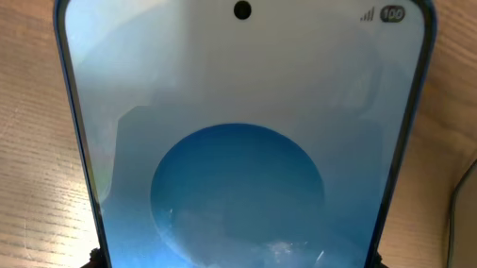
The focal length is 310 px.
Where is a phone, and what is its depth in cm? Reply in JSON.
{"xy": [242, 98], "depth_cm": 7.1}
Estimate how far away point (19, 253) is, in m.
0.23
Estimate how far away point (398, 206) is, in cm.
30.3
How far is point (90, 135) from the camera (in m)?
0.07
